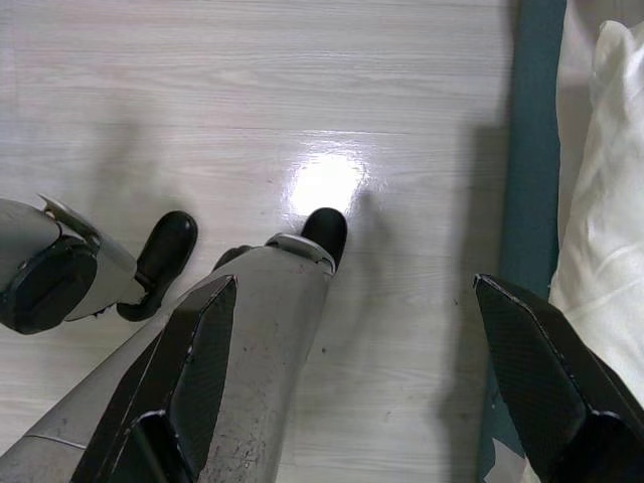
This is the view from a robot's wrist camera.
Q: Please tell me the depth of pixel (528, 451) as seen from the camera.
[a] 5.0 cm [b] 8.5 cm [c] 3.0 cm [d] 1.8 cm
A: b
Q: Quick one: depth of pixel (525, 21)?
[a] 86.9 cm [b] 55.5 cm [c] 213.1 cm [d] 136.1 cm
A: b
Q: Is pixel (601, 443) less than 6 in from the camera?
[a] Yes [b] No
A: a
